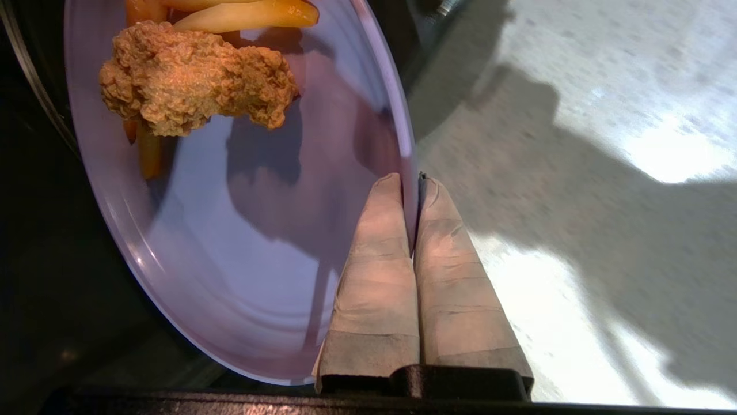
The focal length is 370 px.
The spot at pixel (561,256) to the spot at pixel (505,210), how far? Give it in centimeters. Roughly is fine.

4

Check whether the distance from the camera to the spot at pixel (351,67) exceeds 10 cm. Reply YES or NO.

YES

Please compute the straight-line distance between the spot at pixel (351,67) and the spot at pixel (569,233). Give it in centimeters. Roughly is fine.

16

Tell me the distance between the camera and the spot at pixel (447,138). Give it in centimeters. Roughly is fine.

23

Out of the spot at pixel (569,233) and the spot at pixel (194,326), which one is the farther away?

spot at pixel (569,233)

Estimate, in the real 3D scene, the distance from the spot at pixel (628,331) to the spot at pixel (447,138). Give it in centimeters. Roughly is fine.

16

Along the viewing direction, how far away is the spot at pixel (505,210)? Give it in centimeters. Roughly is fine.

23

